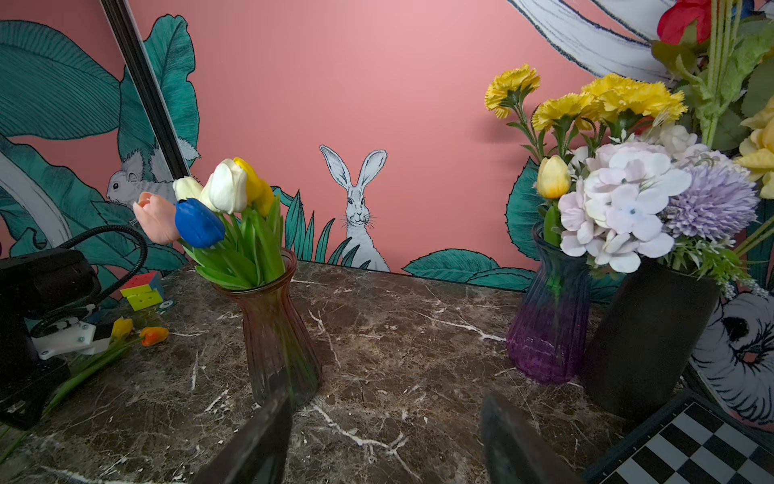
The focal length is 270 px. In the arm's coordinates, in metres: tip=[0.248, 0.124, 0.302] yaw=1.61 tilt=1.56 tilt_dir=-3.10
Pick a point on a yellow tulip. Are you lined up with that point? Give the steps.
Yellow tulip: pixel (552, 172)
Spot straight below the gripper: below the image
Error right in the image ≈ 0.187 m
Error up in the image ≈ 0.245 m
Image right, in the arm's axes = (cos(yaw), sin(yaw)) = (cos(1.61), sin(1.61)) = (-0.039, 0.999)
Image up, in the arm's axes = (-sin(yaw), cos(yaw)) = (-0.999, -0.039)
Move = error right · image right + error up · image up = 0.187 · (-0.039, 0.999) + 0.245 · (-0.999, -0.039) = (-0.252, 0.177) m
New position = tip + move = (0.248, 0.124) + (-0.252, 0.177) = (-0.004, 0.301) m
Length of the move = √((-0.252)² + 0.177²) = 0.308 m
Lined up (within 0.02 m)? 0.308 ≥ 0.02, so no
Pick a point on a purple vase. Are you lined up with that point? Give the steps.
Purple vase: pixel (546, 333)
Spot straight below the gripper: below the image
Error right in the image ≈ 0.227 m
Error up in the image ≈ 0.240 m
Image right, in the arm's axes = (cos(yaw), sin(yaw)) = (cos(1.61), sin(1.61)) = (-0.039, 0.999)
Image up, in the arm's axes = (-sin(yaw), cos(yaw)) = (-0.999, -0.039)
Move = error right · image right + error up · image up = 0.227 · (-0.039, 0.999) + 0.240 · (-0.999, -0.039) = (-0.249, 0.217) m
New position = tip + move = (0.248, 0.124) + (-0.249, 0.217) = (-0.001, 0.341) m
Length of the move = √((-0.249)² + 0.217²) = 0.330 m
Lined up (within 0.02 m)? 0.330 ≥ 0.02, so no
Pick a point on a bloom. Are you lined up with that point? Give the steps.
Bloom: pixel (154, 210)
Spot straight below the gripper: below the image
Error right in the image ≈ -0.205 m
Error up in the image ≈ 0.163 m
Image right, in the arm's axes = (cos(yaw), sin(yaw)) = (cos(1.61), sin(1.61)) = (-0.039, 0.999)
Image up, in the arm's axes = (-sin(yaw), cos(yaw)) = (-0.999, -0.039)
Move = error right · image right + error up · image up = -0.205 · (-0.039, 0.999) + 0.163 · (-0.999, -0.039) = (-0.155, -0.211) m
New position = tip + move = (0.248, 0.124) + (-0.155, -0.211) = (0.093, -0.087) m
Length of the move = √((-0.155)² + (-0.211)²) = 0.262 m
Lined up (within 0.02 m)? 0.262 ≥ 0.02, so no
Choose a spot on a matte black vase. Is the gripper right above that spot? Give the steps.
Matte black vase: pixel (662, 306)
Spot straight below the gripper: below the image
Error right in the image ≈ 0.307 m
Error up in the image ≈ 0.185 m
Image right, in the arm's axes = (cos(yaw), sin(yaw)) = (cos(1.61), sin(1.61)) = (-0.039, 0.999)
Image up, in the arm's axes = (-sin(yaw), cos(yaw)) = (-0.999, -0.039)
Move = error right · image right + error up · image up = 0.307 · (-0.039, 0.999) + 0.185 · (-0.999, -0.039) = (-0.197, 0.299) m
New position = tip + move = (0.248, 0.124) + (-0.197, 0.299) = (0.051, 0.423) m
Length of the move = √((-0.197)² + 0.299²) = 0.358 m
Lined up (within 0.02 m)? 0.358 ≥ 0.02, so no
